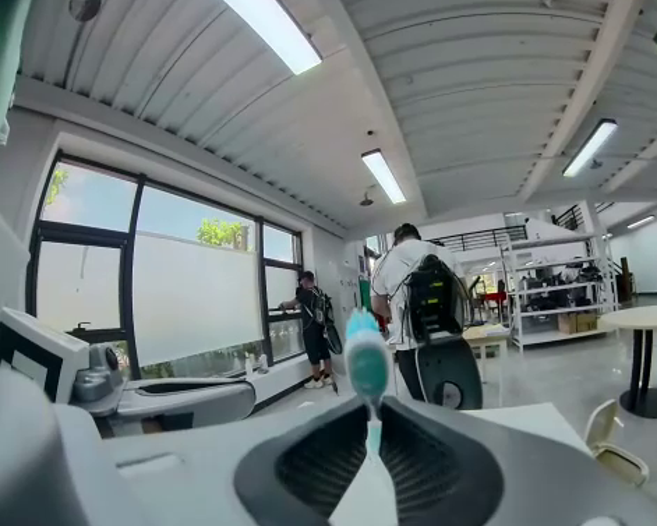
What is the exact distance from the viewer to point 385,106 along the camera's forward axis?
152.3 centimetres

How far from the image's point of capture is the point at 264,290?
118.41 inches

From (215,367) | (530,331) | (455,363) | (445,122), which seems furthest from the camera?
(530,331)

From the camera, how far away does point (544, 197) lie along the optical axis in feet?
8.69

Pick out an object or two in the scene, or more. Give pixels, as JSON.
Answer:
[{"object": "toothbrush", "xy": [364, 353]}]

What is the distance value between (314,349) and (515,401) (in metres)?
2.48

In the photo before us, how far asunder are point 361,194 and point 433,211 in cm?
156.6

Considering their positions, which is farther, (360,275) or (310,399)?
(360,275)

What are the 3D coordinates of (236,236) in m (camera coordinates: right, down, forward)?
(-1.239, -0.369, 2.858)

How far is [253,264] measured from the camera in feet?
9.87

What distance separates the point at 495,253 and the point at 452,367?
15.140ft

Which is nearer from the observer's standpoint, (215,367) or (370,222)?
(215,367)

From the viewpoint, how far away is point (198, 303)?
7.318ft

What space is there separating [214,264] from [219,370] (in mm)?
1236

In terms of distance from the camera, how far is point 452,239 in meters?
4.64

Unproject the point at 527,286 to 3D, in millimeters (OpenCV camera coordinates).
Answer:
(3704, 328, 2859)

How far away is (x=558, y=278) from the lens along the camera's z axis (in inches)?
95.45

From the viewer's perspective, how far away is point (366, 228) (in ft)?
14.60
